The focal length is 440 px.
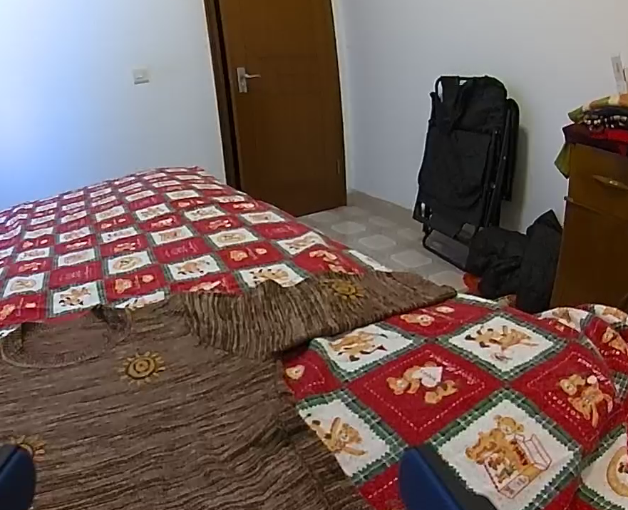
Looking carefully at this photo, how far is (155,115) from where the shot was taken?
2.36 metres

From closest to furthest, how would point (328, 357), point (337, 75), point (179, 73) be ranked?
point (328, 357) < point (179, 73) < point (337, 75)

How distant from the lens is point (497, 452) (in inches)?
9.98

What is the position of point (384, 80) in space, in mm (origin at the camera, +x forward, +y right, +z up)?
(2596, 484, 1095)

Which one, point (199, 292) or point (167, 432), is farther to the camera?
point (199, 292)

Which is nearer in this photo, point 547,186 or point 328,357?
point 328,357

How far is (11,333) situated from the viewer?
0.47m

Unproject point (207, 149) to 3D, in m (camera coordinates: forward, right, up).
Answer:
(2.587, -0.629, 0.660)

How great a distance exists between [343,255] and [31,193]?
2113mm

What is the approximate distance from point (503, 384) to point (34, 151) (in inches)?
97.52

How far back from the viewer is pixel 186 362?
42.7 cm

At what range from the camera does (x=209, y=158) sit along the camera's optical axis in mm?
2613

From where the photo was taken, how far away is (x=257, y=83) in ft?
8.39

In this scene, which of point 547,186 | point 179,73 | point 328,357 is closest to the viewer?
point 328,357

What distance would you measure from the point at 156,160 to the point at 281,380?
234.2cm

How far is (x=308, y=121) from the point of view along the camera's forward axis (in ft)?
9.28

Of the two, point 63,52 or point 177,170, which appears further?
point 63,52

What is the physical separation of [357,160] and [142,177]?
1.92m

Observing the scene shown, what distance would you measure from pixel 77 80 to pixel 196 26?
777 mm

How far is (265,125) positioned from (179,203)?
1.78 metres

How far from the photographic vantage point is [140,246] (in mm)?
786

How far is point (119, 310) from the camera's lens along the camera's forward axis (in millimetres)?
520

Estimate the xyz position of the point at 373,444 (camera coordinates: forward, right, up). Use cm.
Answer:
(29.0, 4.7, -13.1)
